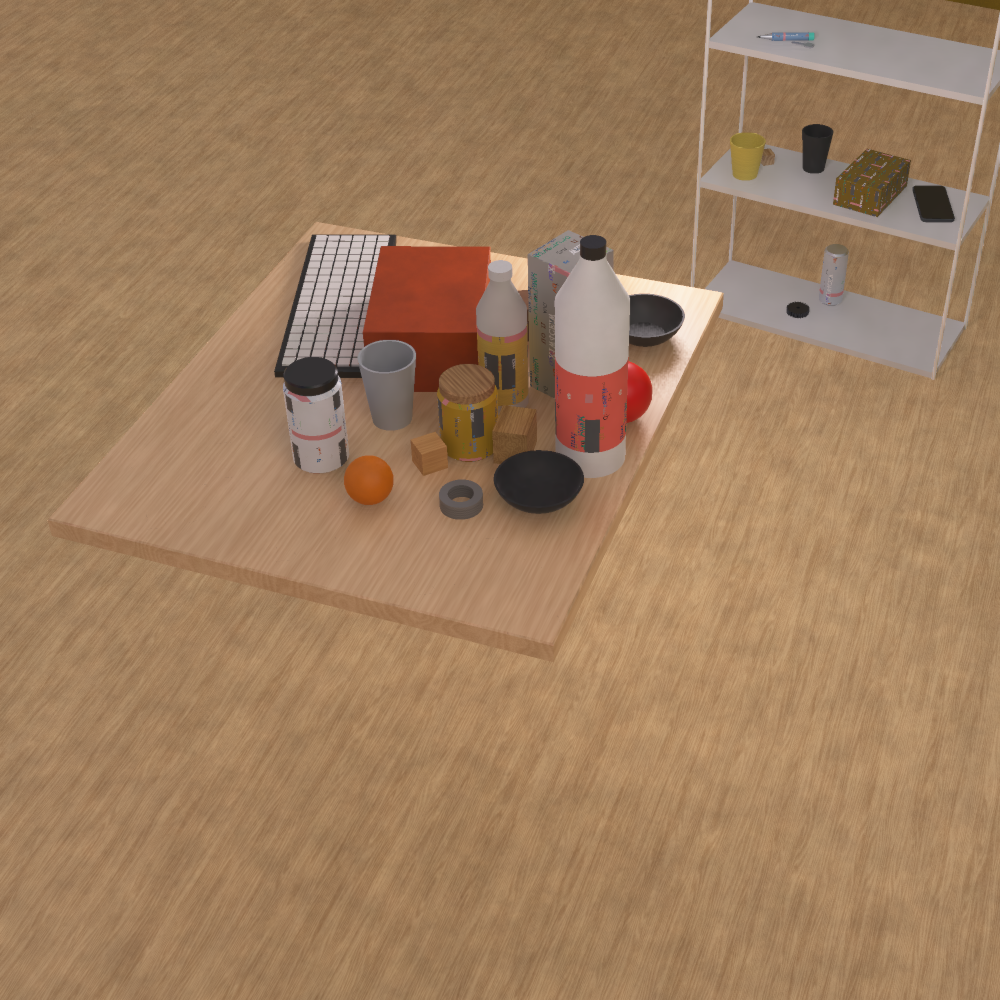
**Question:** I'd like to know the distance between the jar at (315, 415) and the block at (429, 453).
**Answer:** roughly 0.15m

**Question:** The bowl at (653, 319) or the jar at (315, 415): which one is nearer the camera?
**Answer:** the jar

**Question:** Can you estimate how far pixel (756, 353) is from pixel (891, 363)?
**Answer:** roughly 0.29m

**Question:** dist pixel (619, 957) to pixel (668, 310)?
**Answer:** roughly 0.94m

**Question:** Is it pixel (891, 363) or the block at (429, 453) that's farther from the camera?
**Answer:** pixel (891, 363)

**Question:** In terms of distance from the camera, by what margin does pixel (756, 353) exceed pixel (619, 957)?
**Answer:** roughly 1.15m

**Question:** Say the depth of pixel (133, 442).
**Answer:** roughly 2.01m

